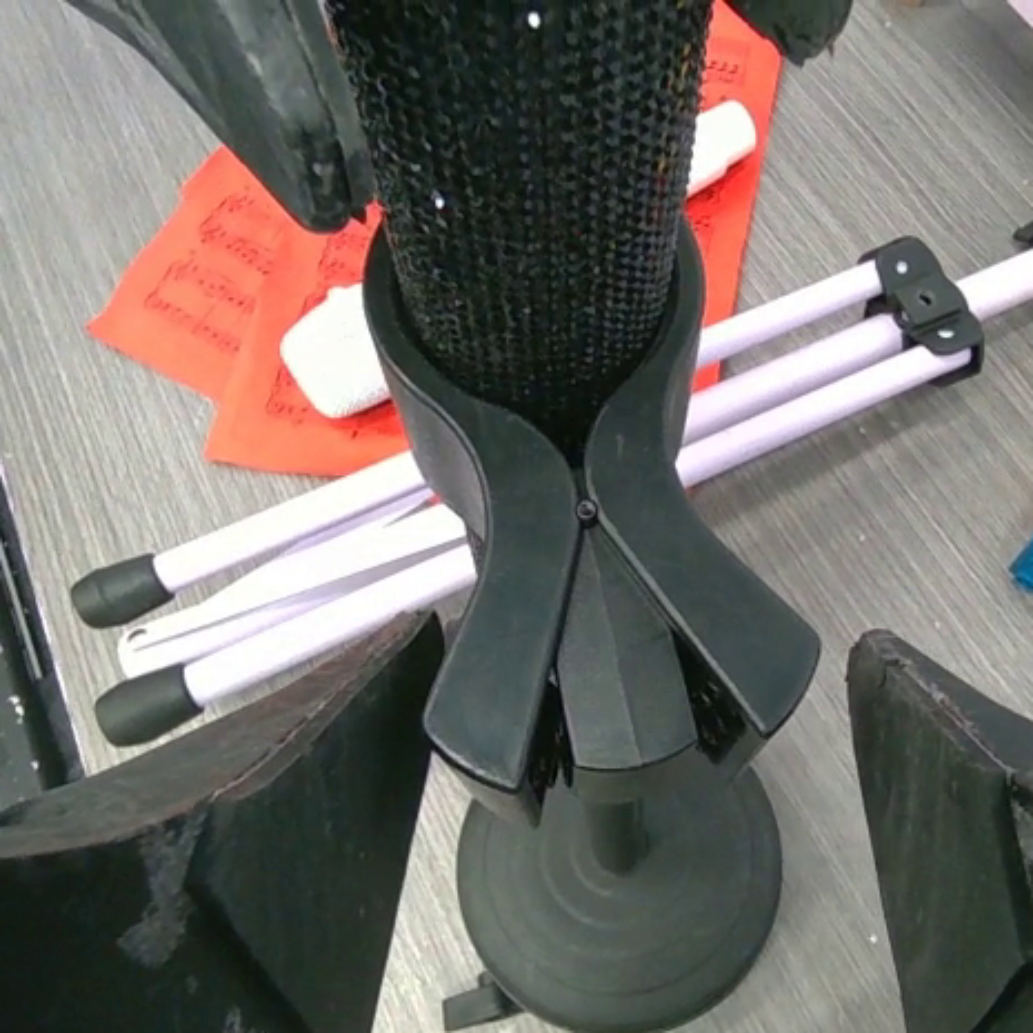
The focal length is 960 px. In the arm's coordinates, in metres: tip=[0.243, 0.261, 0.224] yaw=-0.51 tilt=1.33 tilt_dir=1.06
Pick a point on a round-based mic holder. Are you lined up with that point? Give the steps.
Round-based mic holder: at (629, 665)
Where the gripper would land, going straight down: (638, 644)
Offset right in the image ≈ 0.000 m
Offset up in the image ≈ -0.012 m
Image right, in the arm's axes = (cos(yaw), sin(yaw)) = (cos(-0.51), sin(-0.51)) = (0.873, -0.488)
Image up, in the arm's axes = (-sin(yaw), cos(yaw)) = (0.488, 0.873)
Move = offset right · image right + offset up · image up = 0.000 · (0.873, -0.488) + (-0.012) · (0.488, 0.873) = (-0.006, -0.010) m
New position = tip + move = (0.243, 0.261) + (-0.006, -0.010) = (0.237, 0.251) m
Distance to move = √((-0.006)² + (-0.010)²) = 0.012 m
Lined up (within 0.02 m)? 0.012 < 0.02, so yes
